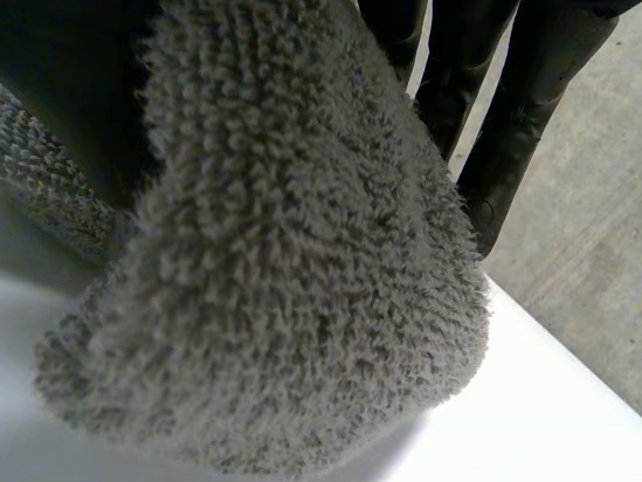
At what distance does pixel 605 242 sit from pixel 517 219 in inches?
4.19

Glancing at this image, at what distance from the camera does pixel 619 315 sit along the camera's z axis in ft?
1.717

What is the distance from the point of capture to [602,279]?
538 millimetres

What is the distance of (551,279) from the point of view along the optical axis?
1.879 ft

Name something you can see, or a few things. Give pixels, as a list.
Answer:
- towel (304,266)

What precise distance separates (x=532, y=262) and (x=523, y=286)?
0.032 metres

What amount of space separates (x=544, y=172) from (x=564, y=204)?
5.0cm

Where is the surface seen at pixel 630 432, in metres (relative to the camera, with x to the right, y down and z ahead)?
(0.268, 0.166, 0.390)

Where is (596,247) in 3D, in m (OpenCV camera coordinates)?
(0.331, 0.008, 0.546)

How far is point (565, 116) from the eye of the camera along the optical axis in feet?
1.932

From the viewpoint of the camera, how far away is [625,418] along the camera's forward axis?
0.426m

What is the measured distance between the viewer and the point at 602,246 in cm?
54.3

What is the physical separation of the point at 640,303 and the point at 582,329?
2.62 inches

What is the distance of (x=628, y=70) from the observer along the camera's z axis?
55.2 cm

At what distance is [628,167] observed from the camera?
0.539 meters
